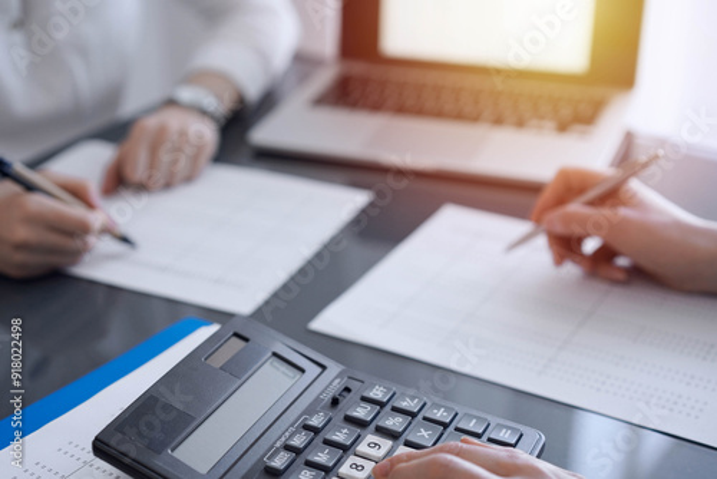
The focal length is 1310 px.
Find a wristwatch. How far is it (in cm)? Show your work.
Pixel: (200, 102)
Opposite edges: (174, 89), (228, 116)
Span in pixels = sqrt((228 - 174)^2 + (116 - 89)^2) = 60 px
True span ≈ 5.5 cm
Distance = focal length * true span / span in pixels = 1310 * 5.5 / 60 = 120.1 cm
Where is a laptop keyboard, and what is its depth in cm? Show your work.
Pixel: (466, 102)
Opposite edges: (323, 93), (598, 111)
Span in pixels = sqrt((598 - 323)^2 + (111 - 93)^2) = 276 px
True span ≈ 24.9 cm
Distance = focal length * true span / span in pixels = 1310 * 24.9 / 276 = 118.2 cm
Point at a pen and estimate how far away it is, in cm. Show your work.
Pixel: (598, 191)
Opposite edges: (506, 250), (663, 151)
Span in pixels = sqrt((663 - 506)^2 + (250 - 151)^2) = 186 px
True span ≈ 13.5 cm
Distance = focal length * true span / span in pixels = 1310 * 13.5 / 186 = 95.1 cm
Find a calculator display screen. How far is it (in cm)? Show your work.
Pixel: (237, 415)
Opposite edges: (187, 463), (290, 364)
Span in pixels = sqrt((290 - 187)^2 + (463 - 364)^2) = 143 px
True span ≈ 8.5 cm
Distance = focal length * true span / span in pixels = 1310 * 8.5 / 143 = 77.9 cm
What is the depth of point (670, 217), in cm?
95.6
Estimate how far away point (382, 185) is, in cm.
109.9
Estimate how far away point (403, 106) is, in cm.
119.4
